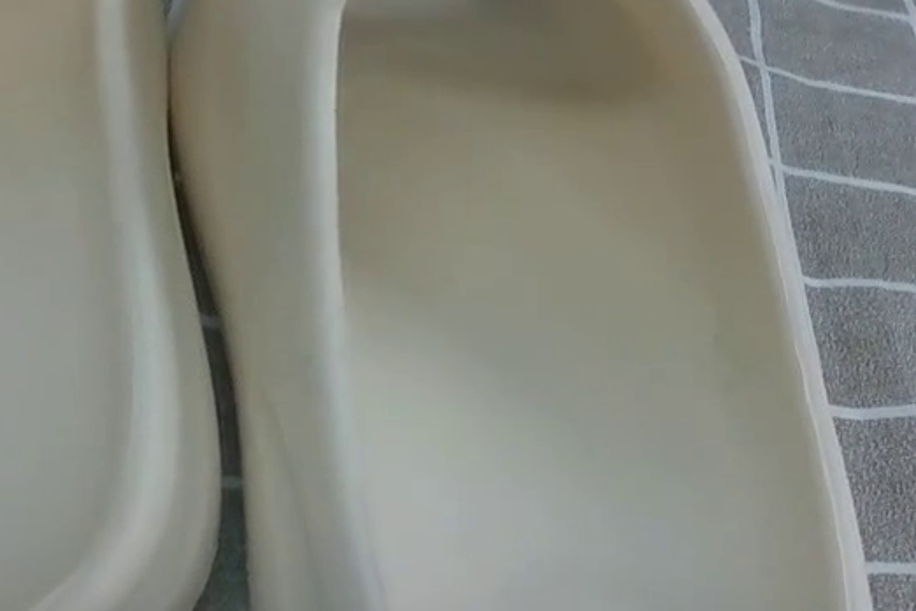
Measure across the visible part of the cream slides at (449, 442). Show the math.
Physical span ≈ 9.3 cm
Edge pixels: (246, 474), (822, 384)
Span in pixels = √((822 − 246)² + (474 − 384)²) = 583 px
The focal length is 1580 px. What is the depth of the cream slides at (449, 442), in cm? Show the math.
Distance from the camera = focal length × physical span ÷ span in pixels = 1580 × 9.3 ÷ 583 = 25.2 cm
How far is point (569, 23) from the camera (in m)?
0.306
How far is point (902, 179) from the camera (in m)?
0.375
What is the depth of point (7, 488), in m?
0.233
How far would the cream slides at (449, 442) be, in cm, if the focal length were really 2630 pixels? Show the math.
Distance from the camera = focal length × physical span ÷ span in pixels = 2630 × 9.3 ÷ 583 = 42.0 cm
